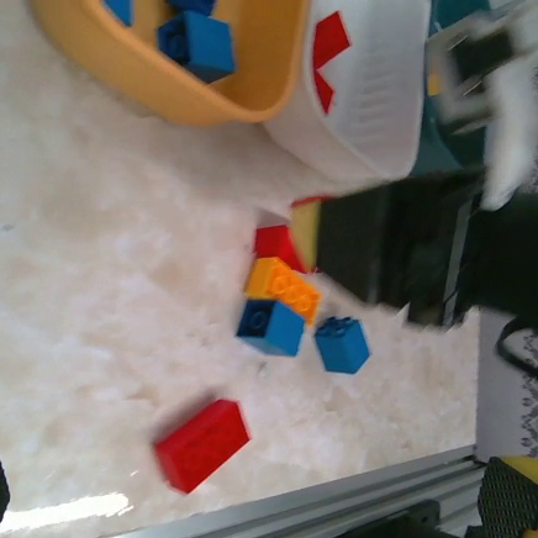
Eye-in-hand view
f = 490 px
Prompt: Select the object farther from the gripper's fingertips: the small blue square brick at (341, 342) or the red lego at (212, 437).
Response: the small blue square brick

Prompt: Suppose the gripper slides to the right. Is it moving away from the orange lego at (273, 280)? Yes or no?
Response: no

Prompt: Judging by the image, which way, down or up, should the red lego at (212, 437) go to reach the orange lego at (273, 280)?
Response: up

